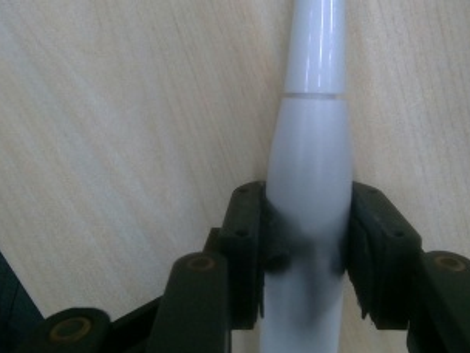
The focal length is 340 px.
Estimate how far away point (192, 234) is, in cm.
11.5
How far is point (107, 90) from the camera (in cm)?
10.1
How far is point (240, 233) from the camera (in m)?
0.073
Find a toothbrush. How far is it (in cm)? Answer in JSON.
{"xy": [311, 172], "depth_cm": 8.1}
